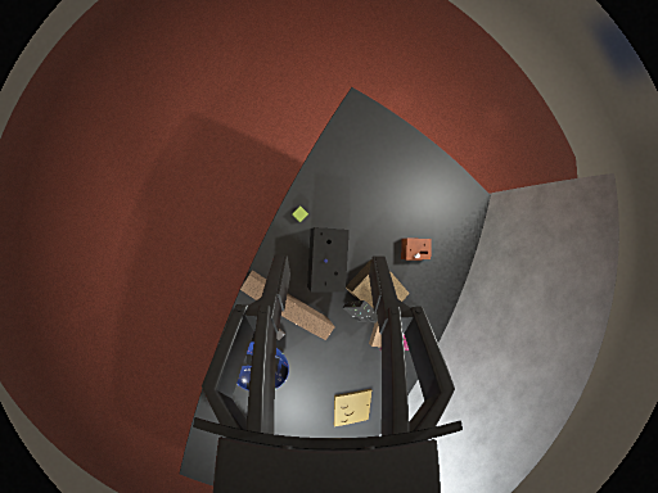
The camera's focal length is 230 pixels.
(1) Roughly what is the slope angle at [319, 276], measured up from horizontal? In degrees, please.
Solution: Roughly 0°.
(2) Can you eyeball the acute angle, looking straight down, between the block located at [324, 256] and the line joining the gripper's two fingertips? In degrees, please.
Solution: Roughly 87°.
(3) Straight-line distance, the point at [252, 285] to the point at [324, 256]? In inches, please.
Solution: Roughly 7.0 inches.
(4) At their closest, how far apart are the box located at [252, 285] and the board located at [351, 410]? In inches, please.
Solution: Roughly 9.7 inches.
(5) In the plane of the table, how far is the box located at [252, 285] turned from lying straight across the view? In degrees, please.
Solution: Roughly 35°.
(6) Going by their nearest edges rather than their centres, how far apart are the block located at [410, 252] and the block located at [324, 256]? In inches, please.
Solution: Roughly 7.2 inches.
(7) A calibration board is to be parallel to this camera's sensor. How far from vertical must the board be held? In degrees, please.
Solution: Roughly 76°.
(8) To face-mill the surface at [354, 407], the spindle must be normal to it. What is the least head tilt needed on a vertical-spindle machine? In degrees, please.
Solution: Roughly 4°.
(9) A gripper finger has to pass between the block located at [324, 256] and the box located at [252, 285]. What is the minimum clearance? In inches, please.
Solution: Roughly 1.6 inches.
